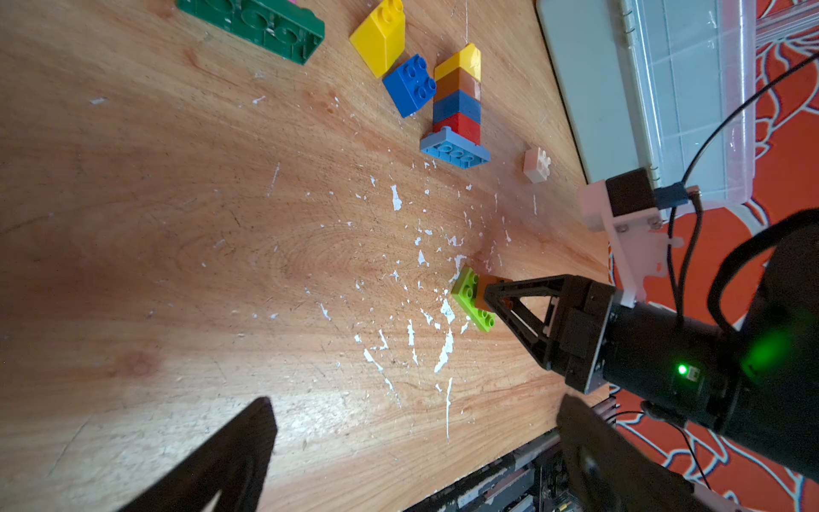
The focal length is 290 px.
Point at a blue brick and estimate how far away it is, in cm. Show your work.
Location: (410, 86)
Endpoints: (391, 97), (429, 76)
Apparent size = √((429 − 391)² + (97 − 76)²) = 43 px
True size ≈ 3.5 cm
Distance from the camera = focal length × true size / apparent size = 290 × 3.5 / 43 = 23.6 cm
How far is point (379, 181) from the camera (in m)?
0.22
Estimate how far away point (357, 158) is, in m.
0.21
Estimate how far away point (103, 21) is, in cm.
12.5
